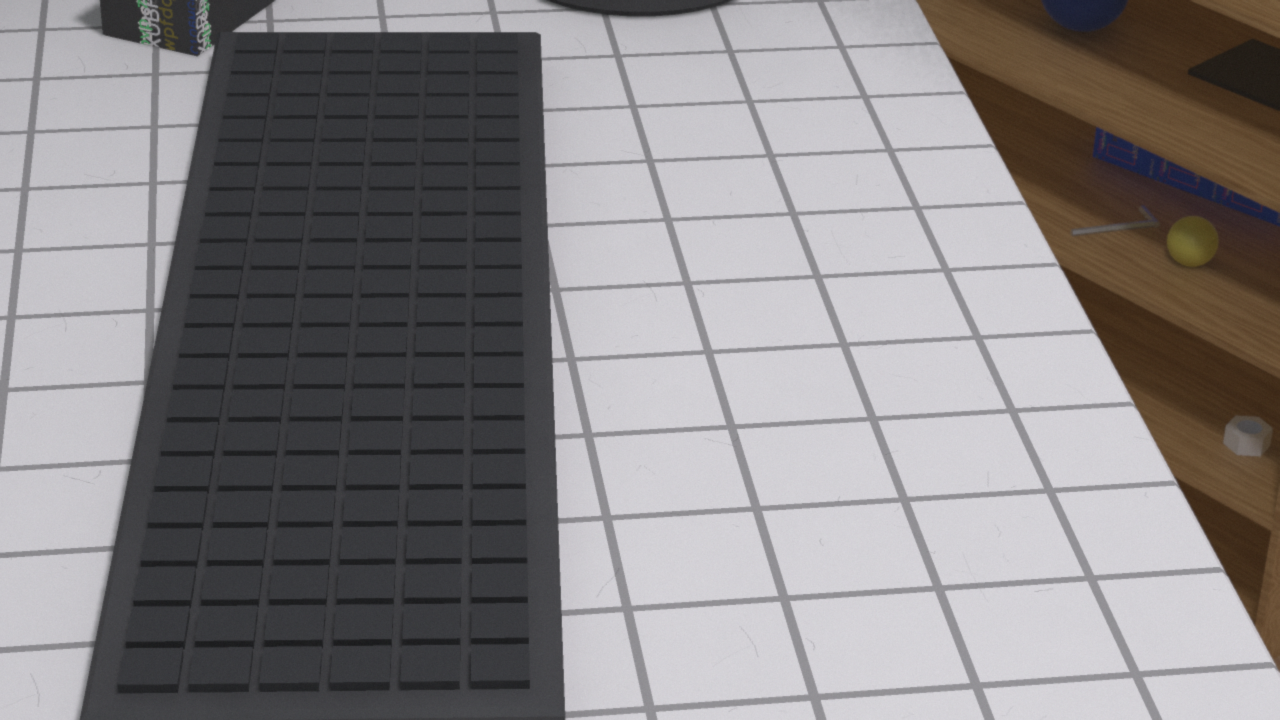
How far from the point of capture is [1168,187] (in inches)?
90.31

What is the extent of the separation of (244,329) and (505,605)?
0.570ft

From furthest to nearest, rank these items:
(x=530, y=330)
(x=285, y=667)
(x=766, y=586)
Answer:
(x=530, y=330), (x=766, y=586), (x=285, y=667)

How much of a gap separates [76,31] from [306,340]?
29.6cm

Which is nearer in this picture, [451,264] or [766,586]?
[766,586]

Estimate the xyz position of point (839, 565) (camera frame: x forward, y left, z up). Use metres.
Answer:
(0.825, -0.060, -0.062)

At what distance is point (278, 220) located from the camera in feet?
3.164

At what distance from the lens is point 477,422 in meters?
0.857

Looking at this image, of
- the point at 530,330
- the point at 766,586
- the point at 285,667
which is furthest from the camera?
the point at 530,330

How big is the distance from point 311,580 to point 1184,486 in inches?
66.70

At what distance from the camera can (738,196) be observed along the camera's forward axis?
40.28 inches

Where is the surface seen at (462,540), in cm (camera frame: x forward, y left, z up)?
(80.8, 5.2, -5.3)

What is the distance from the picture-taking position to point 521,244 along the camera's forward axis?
960mm

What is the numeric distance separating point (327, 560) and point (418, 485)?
0.150ft

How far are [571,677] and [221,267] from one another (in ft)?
0.773

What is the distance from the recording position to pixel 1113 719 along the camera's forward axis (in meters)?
0.766

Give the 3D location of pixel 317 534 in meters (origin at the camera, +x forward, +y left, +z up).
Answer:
(0.804, 0.094, -0.051)

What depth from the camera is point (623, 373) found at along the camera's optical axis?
36.04 inches

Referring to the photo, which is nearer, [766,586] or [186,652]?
[186,652]

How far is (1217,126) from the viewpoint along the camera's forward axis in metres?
2.101

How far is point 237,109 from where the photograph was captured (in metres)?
1.037

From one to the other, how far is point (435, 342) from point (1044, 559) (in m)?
0.210
